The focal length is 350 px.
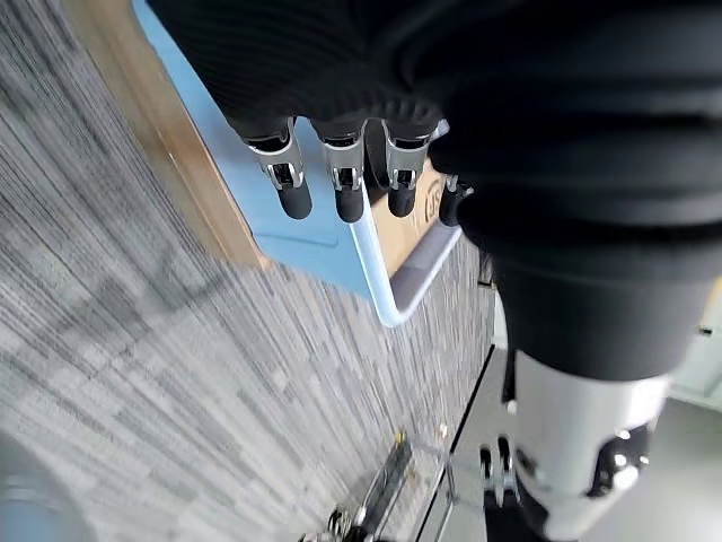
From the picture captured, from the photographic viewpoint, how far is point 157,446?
29.12 inches

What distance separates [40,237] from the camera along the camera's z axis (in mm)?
503

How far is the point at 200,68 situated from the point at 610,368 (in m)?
0.102

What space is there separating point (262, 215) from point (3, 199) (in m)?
0.325

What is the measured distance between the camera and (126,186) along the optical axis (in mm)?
570

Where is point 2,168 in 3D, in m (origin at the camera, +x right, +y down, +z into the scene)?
(-0.471, -0.159, 0.450)

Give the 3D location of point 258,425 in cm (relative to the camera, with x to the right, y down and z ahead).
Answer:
(-30.1, 36.3, 96.8)

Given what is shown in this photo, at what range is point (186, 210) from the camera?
0.649 m

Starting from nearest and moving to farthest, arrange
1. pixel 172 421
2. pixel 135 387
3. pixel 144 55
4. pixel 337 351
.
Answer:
pixel 144 55
pixel 135 387
pixel 172 421
pixel 337 351

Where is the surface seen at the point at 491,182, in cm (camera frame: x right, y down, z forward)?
(2.1, -1.9, 6.0)

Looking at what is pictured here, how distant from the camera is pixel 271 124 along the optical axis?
0.103 metres

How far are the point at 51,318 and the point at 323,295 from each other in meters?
0.637

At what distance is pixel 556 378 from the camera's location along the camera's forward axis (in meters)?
0.069

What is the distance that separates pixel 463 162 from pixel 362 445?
155.8cm

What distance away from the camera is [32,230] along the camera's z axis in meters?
0.494

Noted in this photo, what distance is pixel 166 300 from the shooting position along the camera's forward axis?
67.8 cm

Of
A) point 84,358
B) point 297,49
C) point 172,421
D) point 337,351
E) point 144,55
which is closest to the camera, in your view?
point 297,49

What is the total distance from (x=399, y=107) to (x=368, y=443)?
1.581m

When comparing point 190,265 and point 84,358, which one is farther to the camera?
point 190,265

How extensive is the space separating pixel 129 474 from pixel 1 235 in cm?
49.6

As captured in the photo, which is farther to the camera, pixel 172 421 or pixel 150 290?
pixel 172 421

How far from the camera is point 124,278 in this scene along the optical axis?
0.608 m

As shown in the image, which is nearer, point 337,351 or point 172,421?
point 172,421
